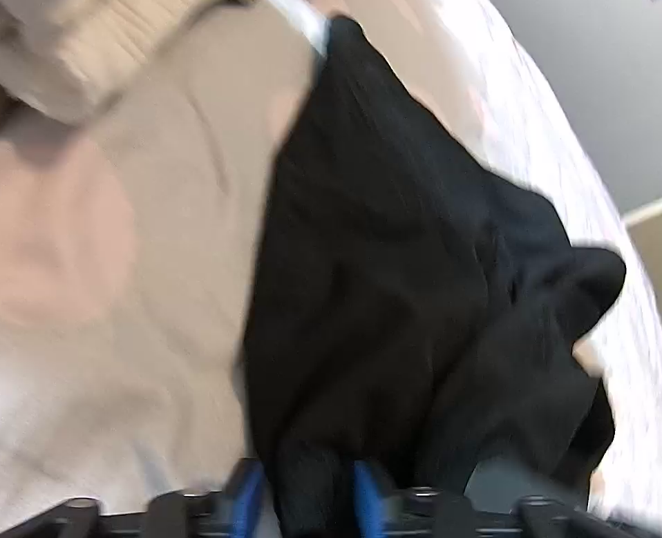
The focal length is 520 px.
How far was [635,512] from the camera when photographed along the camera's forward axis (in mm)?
522

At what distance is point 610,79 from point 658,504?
1.63 meters

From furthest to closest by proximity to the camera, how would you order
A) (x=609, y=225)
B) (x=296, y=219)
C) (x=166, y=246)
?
(x=609, y=225) → (x=296, y=219) → (x=166, y=246)

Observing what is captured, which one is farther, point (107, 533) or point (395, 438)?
point (395, 438)

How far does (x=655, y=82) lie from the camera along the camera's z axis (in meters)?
1.64

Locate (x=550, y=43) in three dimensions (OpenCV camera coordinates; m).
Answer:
(0.822, -0.881, 1.697)

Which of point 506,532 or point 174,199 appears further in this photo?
point 174,199

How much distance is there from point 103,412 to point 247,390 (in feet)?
0.18

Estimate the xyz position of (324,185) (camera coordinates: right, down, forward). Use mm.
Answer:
(-3, -40, 241)

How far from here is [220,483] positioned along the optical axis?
0.532ft

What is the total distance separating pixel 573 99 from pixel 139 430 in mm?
2065

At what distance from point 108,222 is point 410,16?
47.7 cm

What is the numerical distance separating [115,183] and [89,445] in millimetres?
96

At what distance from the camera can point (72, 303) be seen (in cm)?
15.0

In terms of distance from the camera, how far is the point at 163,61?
0.22 meters

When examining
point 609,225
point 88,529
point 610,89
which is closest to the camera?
point 88,529

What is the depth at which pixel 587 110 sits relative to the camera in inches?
70.87

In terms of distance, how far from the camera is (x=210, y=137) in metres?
0.23

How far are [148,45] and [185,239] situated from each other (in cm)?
7.9

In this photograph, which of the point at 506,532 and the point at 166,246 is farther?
the point at 166,246

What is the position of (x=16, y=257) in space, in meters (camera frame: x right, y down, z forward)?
(-0.098, -0.007, 0.141)

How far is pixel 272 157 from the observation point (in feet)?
0.83

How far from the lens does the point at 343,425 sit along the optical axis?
15.0cm
